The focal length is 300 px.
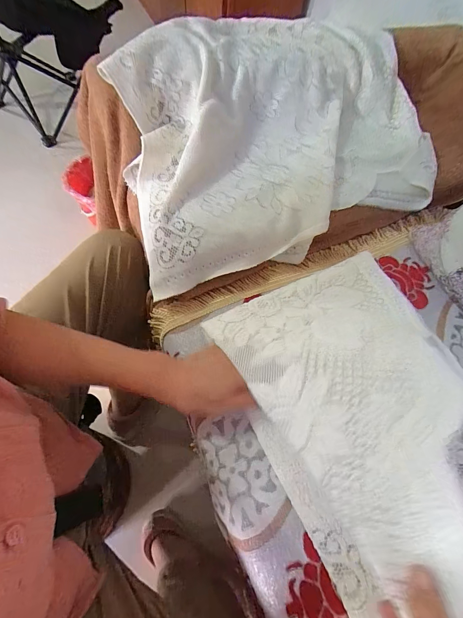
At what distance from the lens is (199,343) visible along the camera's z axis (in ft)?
1.448

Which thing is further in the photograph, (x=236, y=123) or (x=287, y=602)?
(x=236, y=123)

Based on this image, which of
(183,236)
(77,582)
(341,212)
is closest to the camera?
(77,582)

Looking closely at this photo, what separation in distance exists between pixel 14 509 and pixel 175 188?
424mm

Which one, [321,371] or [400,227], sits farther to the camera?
[400,227]

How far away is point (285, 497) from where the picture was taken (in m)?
0.350

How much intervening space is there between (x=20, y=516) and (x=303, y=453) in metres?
0.235

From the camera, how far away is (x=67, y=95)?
54.88 inches

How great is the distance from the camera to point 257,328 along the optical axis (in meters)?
0.404

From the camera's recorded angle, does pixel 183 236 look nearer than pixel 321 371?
No

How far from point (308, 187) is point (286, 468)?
0.426m

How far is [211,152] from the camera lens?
502mm

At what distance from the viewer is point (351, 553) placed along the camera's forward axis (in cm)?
32.2

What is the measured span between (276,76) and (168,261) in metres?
0.434

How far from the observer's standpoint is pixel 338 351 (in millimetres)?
349

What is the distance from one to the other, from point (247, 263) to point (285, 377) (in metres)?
0.205

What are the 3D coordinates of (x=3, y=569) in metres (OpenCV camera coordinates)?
(-0.143, 0.164, 0.187)

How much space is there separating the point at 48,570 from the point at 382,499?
28.3cm

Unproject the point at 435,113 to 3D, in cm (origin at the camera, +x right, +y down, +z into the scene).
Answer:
(46.7, -44.7, 68.3)

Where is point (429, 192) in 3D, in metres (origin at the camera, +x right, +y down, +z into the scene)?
(0.374, -0.219, 0.562)

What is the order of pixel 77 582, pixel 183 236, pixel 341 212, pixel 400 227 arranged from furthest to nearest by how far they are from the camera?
pixel 400 227
pixel 341 212
pixel 183 236
pixel 77 582

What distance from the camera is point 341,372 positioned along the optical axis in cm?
32.3

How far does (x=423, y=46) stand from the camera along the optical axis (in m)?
0.694
